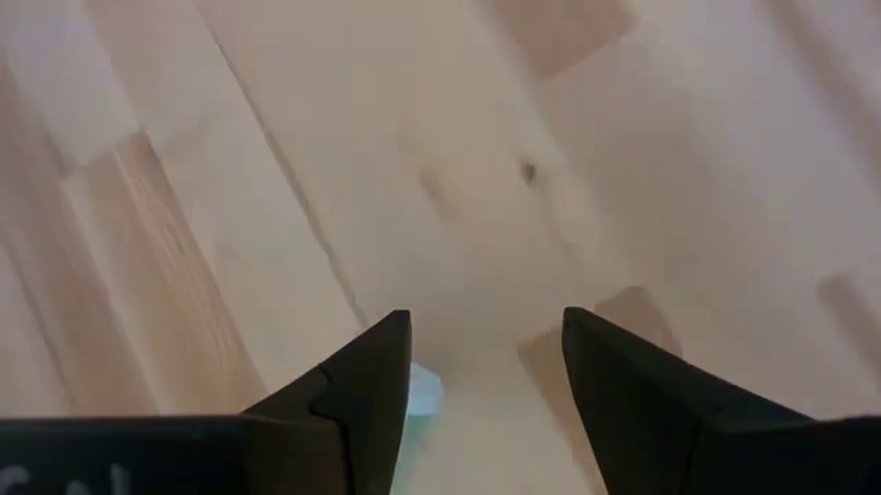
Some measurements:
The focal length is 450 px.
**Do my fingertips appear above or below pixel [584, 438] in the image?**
above

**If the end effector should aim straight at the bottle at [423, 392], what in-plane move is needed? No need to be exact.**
2 centimetres left and 4 centimetres down

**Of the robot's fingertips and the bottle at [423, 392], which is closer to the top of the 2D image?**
the robot's fingertips

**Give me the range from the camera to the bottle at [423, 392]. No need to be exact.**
15 centimetres

